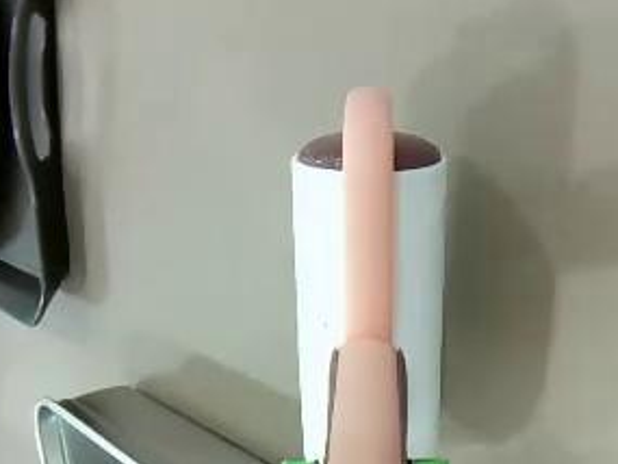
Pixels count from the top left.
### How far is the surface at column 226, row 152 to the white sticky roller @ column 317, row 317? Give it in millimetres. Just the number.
142

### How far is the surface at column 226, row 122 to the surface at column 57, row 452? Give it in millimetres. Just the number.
222

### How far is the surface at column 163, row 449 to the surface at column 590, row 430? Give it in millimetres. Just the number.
201

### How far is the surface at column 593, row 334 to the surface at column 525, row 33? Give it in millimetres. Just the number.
91

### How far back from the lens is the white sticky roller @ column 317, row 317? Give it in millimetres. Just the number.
207

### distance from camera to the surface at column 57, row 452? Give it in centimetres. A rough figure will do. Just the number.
42

